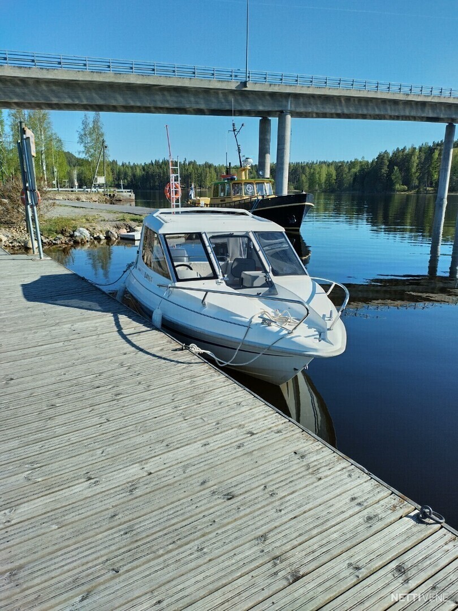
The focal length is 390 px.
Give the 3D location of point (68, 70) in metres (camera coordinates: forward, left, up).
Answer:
(26.39, 10.95, 16.00)

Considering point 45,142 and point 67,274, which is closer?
point 67,274

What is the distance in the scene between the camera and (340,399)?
622 centimetres

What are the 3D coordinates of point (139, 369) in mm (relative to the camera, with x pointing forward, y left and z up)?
(5020, 1161, -831)

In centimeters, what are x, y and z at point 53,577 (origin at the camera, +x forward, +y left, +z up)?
(229, 104, -161)

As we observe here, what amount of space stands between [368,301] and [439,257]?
9943 mm

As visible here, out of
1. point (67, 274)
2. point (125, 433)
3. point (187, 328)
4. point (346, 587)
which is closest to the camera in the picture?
point (346, 587)

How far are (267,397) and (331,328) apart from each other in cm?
156

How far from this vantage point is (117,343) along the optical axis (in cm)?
590

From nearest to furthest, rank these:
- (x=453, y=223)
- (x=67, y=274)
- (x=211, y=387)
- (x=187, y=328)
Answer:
(x=211, y=387) < (x=187, y=328) < (x=67, y=274) < (x=453, y=223)

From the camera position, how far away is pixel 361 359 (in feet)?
25.0

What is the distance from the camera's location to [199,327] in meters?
6.00

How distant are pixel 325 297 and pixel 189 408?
10.9 ft

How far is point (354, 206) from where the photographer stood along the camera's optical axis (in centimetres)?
6256

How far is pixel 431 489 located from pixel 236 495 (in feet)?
8.63

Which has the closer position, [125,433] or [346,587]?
[346,587]

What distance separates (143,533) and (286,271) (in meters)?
5.26

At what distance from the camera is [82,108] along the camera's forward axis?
29.9 metres

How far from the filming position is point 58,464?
3277 millimetres

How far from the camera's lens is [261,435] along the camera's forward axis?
3.67 m

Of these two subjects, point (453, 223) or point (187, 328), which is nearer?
point (187, 328)

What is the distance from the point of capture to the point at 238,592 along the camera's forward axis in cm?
221

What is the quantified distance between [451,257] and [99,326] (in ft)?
61.3
